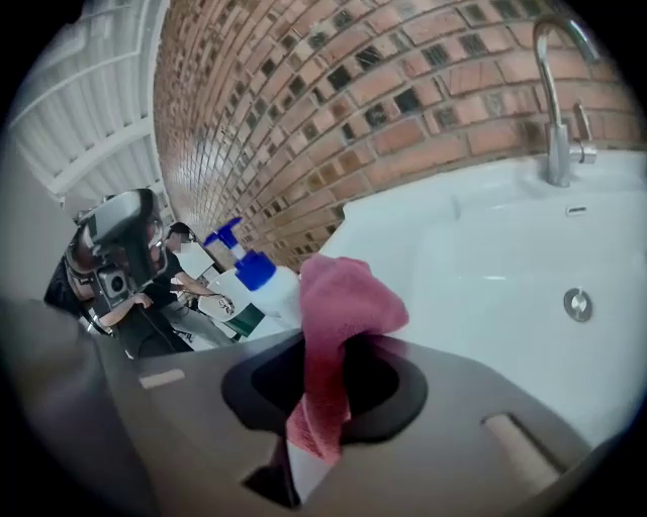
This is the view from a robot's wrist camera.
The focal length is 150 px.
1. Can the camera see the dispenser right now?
yep
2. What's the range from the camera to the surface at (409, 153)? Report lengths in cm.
27.3
